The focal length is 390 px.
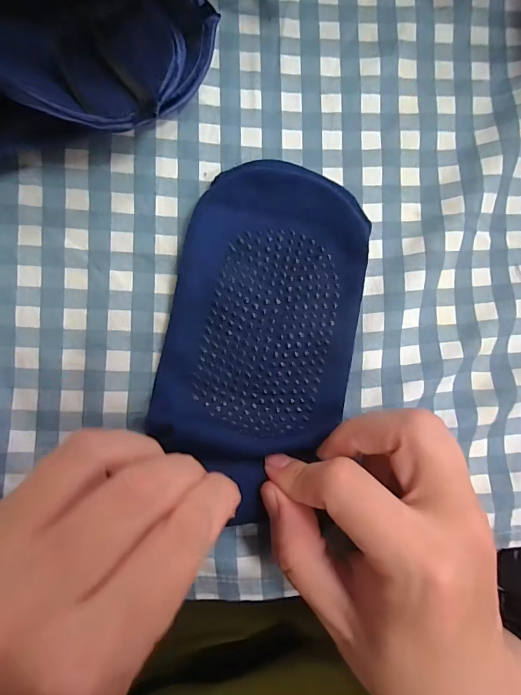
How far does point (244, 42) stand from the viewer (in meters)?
0.187

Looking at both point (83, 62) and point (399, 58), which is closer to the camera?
point (83, 62)

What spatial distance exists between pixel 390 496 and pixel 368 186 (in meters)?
0.144

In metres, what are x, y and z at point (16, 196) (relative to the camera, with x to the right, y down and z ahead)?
(-0.110, -0.068, 0.174)

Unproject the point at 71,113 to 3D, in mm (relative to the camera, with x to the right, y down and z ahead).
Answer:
(-71, -89, 146)

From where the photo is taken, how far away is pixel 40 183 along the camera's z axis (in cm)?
17.5

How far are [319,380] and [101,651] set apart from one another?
0.124 metres

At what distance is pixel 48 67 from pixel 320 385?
17.1cm

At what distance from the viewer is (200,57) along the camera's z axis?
0.570 ft

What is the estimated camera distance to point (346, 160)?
191 mm

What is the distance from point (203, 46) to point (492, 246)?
0.169 m

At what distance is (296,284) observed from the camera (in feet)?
0.587

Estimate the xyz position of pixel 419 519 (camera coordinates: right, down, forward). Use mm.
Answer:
(53, 57, 129)

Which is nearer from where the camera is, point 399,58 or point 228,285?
point 228,285

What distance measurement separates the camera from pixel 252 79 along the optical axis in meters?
0.187

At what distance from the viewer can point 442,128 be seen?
0.647ft

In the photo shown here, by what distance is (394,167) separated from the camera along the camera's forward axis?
0.194 metres

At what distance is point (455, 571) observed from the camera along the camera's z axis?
0.123 metres

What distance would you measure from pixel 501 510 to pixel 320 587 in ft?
0.348

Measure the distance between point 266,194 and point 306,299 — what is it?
2.05 inches
